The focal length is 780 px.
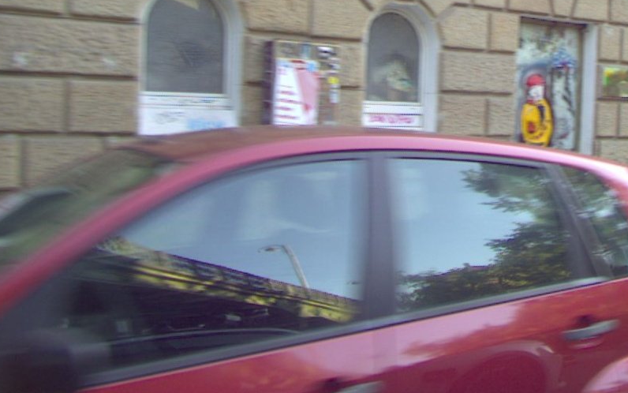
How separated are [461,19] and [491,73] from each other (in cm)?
71

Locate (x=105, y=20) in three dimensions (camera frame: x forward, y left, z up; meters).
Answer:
(6.81, 1.76, 1.46)

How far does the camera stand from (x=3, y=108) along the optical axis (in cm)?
651

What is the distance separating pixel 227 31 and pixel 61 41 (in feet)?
5.03

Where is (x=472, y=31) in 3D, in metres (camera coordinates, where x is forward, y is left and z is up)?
(8.44, -1.77, 1.77)

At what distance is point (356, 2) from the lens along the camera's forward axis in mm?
7808

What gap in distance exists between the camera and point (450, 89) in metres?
8.50

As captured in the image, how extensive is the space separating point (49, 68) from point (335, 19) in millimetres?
2691

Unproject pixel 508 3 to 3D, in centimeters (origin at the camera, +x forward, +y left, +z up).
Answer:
(865, -224, 214)

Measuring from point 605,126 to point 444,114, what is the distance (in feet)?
8.54

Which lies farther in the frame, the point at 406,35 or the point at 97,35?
the point at 406,35

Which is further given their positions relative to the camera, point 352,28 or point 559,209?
point 352,28

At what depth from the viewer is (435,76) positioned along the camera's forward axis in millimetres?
8337

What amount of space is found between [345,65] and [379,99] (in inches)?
29.1

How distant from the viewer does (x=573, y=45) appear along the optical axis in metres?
9.57

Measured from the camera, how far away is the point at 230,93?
292 inches

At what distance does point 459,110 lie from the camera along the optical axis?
8.48m

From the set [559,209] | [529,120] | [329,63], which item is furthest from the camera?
[529,120]

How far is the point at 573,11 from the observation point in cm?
911

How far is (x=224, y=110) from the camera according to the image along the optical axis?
7.45m

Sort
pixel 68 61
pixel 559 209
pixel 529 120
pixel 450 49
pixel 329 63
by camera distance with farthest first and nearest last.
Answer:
pixel 529 120 → pixel 450 49 → pixel 329 63 → pixel 68 61 → pixel 559 209

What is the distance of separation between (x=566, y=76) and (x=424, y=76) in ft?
7.78

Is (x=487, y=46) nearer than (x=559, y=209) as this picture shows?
No
